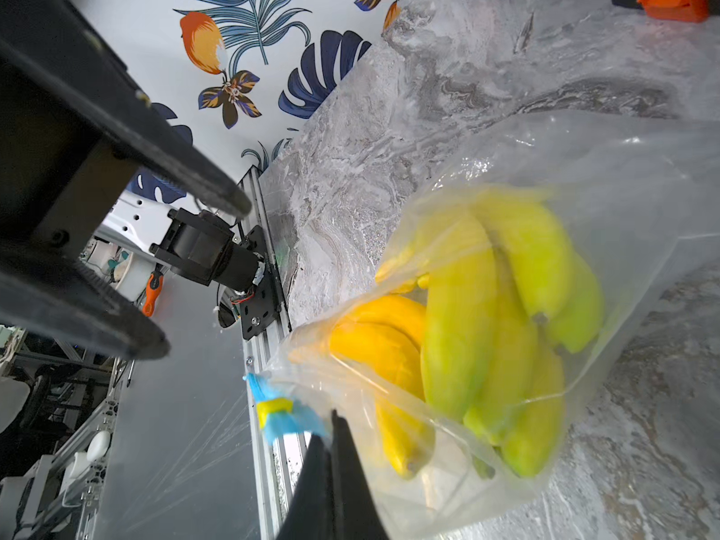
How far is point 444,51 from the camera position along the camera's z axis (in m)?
0.43

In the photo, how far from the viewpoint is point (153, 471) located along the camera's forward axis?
45.2 centimetres

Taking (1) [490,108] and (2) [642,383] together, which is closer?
(2) [642,383]

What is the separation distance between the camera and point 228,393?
416 mm

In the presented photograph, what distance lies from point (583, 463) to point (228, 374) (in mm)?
407

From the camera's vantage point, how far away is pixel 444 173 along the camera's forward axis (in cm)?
33.6

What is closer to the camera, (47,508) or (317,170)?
(317,170)

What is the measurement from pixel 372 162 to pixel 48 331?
1.330 feet

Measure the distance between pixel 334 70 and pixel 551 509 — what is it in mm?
703

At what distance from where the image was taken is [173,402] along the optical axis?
0.49m

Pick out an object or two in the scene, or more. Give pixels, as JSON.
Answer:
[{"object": "yellow-green banana", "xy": [461, 317]}, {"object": "yellow slider", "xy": [272, 408]}]

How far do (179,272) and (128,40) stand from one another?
0.42 m

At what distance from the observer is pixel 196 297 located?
599 millimetres

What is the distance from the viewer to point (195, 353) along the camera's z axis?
51.4cm

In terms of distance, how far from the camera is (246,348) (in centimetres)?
43.1

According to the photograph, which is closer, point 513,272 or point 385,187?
point 513,272

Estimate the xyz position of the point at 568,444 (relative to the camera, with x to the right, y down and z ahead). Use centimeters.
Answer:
(12.9, 10.2, 20.4)

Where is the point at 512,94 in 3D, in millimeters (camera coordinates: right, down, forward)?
(161, -175, 336)
